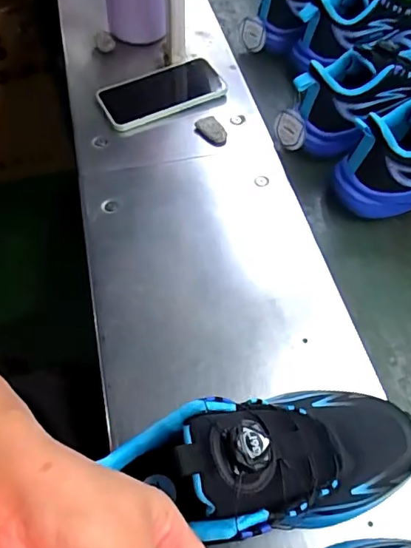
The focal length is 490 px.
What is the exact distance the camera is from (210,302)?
0.472 metres

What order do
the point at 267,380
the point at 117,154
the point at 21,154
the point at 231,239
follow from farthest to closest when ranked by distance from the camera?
the point at 21,154, the point at 117,154, the point at 231,239, the point at 267,380

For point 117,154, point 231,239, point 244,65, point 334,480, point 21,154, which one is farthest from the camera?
point 21,154

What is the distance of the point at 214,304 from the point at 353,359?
0.455ft

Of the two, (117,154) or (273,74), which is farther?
(273,74)

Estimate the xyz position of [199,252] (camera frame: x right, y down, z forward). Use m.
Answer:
(-0.007, -0.023, 0.505)

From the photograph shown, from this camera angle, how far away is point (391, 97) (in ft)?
1.849

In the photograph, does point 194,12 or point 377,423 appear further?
point 194,12

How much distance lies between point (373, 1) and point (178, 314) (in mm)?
488

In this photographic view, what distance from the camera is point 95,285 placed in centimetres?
47.6

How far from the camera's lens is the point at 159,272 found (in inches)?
19.27

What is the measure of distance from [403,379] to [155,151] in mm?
371

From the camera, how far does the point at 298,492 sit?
30.3 centimetres

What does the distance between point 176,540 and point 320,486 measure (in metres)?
0.107

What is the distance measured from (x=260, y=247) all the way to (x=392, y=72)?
24.9 centimetres

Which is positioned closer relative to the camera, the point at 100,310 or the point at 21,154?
the point at 100,310

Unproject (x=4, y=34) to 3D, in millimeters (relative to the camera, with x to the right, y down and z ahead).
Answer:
(-474, -566, 1112)

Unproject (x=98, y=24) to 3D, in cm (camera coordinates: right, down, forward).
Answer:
(-16.3, -38.1, 72.3)

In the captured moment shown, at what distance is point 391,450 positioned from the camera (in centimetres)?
35.2

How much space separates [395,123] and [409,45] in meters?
0.247

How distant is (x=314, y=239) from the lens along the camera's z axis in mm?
533

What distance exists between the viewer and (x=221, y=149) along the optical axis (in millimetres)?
589

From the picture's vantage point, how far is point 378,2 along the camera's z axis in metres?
0.626
